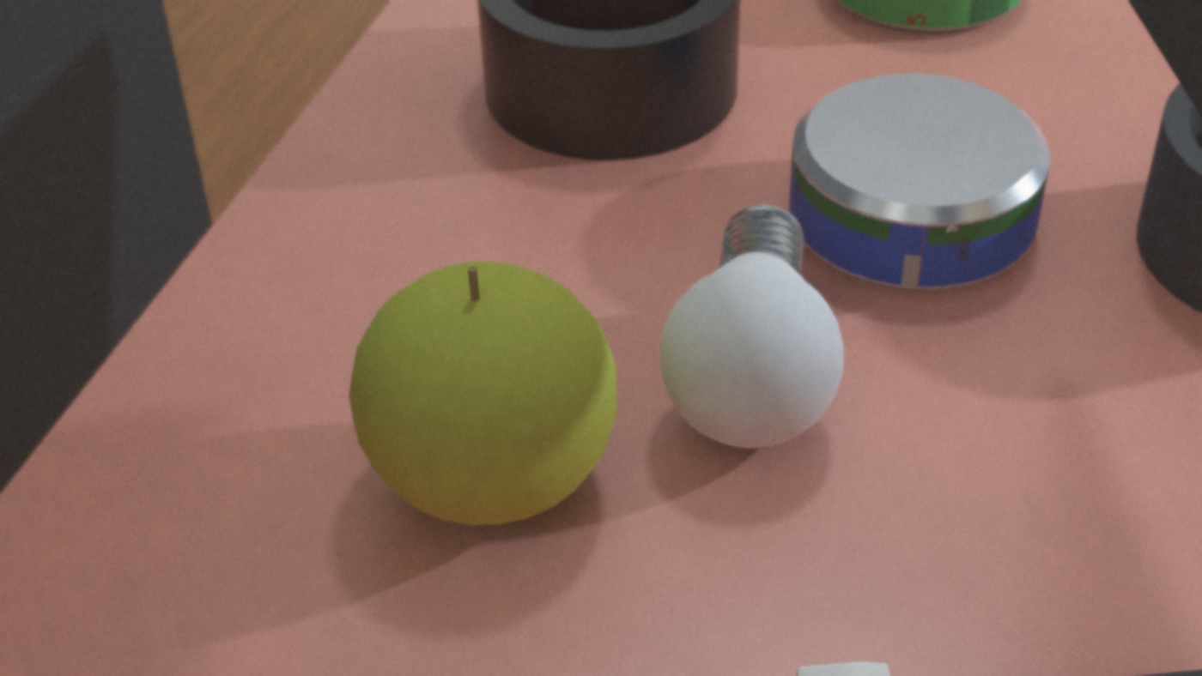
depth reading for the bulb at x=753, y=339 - 474 mm
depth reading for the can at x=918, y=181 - 549 mm
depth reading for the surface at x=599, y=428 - 464 mm
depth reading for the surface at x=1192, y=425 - 512 mm
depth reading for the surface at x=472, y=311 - 453 mm
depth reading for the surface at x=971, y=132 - 569 mm
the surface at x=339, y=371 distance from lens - 540 mm
